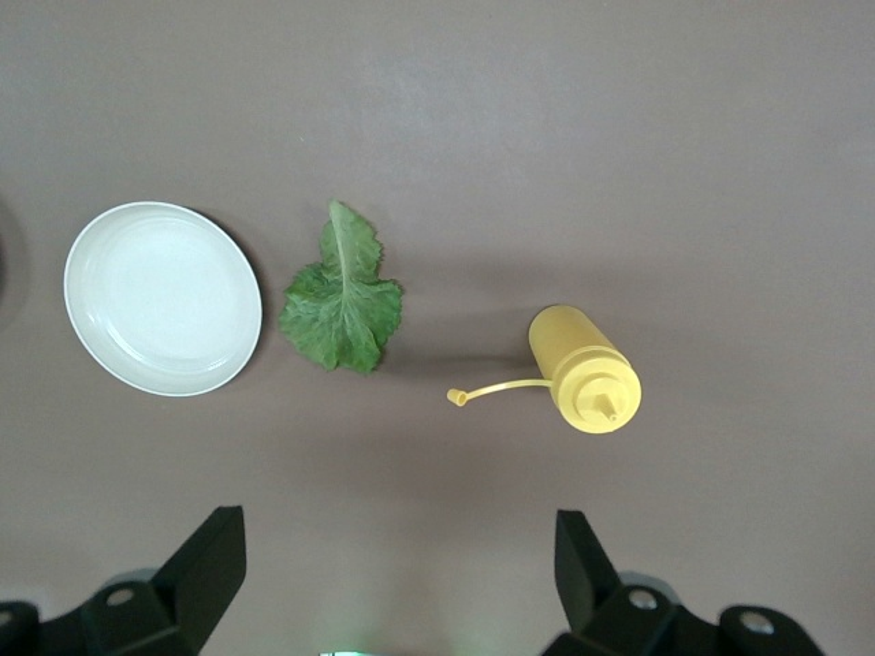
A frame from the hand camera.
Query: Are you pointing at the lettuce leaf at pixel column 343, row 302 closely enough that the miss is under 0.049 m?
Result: No.
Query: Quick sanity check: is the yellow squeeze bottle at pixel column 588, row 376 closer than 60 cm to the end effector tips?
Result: Yes.
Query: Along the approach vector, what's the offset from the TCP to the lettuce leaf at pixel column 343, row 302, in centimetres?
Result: About 36.7 cm along the axis.
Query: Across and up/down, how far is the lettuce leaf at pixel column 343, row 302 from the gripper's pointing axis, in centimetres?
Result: It's 8.1 cm to the left and 4.5 cm up in the gripper's frame.
